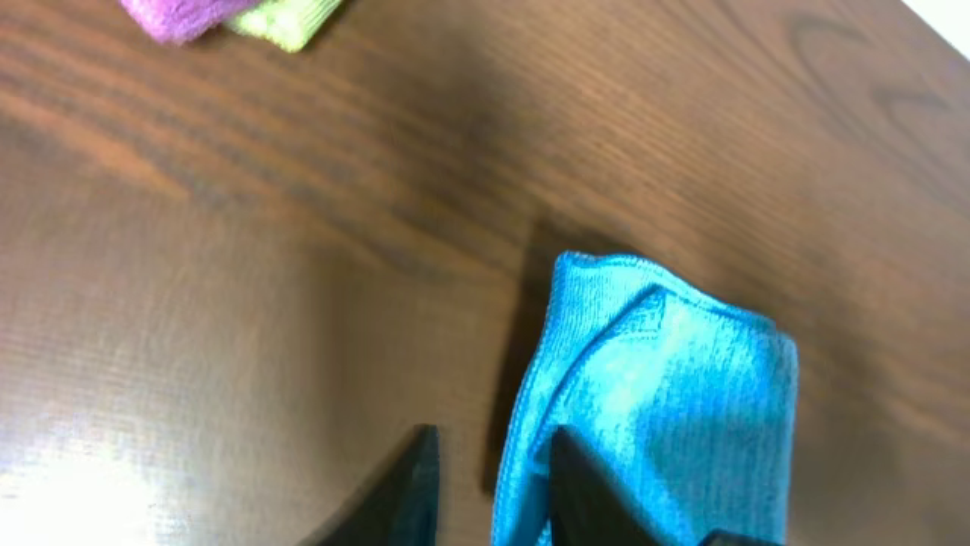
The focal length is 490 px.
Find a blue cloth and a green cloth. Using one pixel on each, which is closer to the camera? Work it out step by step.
Blue cloth: pixel (664, 369), depth ≈ 22.7 cm
Green cloth: pixel (284, 21), depth ≈ 17.6 cm
Depths: 17.6 < 22.7
Closer: green cloth
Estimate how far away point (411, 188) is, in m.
0.211
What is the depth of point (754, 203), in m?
0.302
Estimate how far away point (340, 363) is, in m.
0.192
